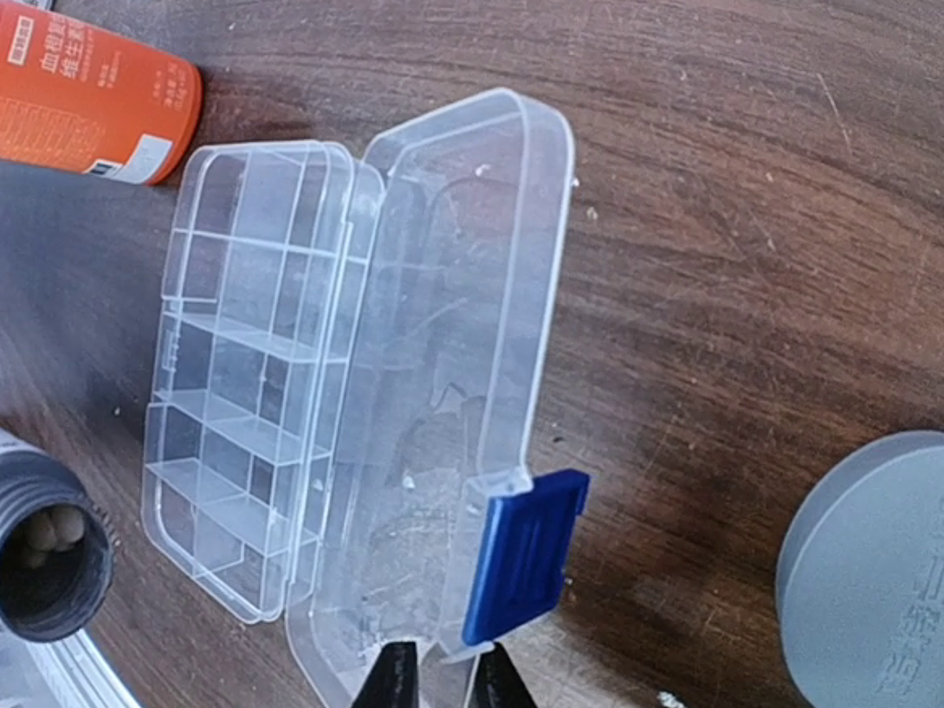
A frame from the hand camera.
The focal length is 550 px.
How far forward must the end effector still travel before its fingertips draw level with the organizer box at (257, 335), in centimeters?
6.7
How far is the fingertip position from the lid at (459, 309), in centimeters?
6.9
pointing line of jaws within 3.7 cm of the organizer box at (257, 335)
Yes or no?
No
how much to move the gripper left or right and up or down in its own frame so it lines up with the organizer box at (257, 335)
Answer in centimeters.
4.8 to the left, then 4.0 up
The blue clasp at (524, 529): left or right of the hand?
right
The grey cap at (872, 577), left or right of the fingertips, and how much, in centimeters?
6.5 to the right
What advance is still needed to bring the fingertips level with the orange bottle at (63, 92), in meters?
0.089
